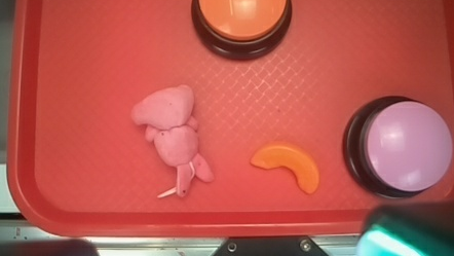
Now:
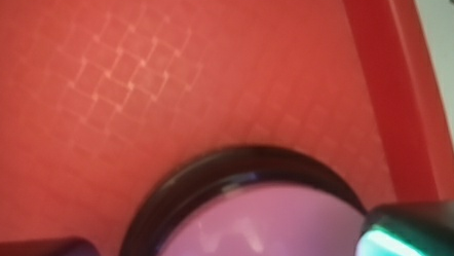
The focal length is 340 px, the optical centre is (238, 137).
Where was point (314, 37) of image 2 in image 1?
[442, 81]
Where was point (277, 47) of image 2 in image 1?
[427, 81]
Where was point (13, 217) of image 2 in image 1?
[312, 112]
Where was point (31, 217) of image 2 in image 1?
[318, 114]
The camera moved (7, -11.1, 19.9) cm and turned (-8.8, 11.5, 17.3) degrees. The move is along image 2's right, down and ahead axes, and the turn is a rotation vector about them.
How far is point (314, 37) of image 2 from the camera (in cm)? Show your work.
Match in image 1: (442, 81)
Lens distortion: too large to triangulate
Depth ≈ 13.7 cm
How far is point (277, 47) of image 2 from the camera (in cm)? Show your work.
Match in image 1: (427, 81)
Lens distortion: too large to triangulate
Depth ≈ 13.4 cm
